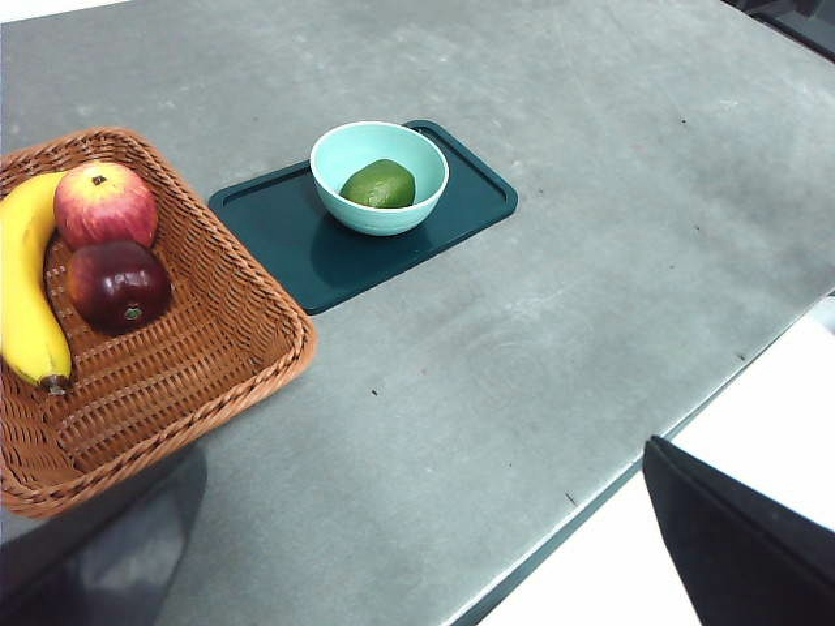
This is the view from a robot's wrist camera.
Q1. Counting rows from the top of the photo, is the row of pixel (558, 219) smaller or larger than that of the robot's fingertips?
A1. Smaller

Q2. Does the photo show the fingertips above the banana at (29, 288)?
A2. Nope

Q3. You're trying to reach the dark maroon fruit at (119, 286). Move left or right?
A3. left

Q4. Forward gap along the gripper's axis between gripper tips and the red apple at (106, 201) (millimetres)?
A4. 321

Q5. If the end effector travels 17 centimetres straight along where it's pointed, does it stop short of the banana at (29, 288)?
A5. Yep

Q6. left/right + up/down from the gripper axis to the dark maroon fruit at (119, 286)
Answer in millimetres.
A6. left by 208, then down by 52

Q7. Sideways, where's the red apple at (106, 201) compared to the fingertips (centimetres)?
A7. left by 23.0

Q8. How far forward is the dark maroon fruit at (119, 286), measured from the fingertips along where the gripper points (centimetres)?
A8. 27.6

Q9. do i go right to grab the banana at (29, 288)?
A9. Nope

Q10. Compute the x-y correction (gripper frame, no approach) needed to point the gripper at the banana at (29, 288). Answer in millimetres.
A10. left by 272, then down by 55

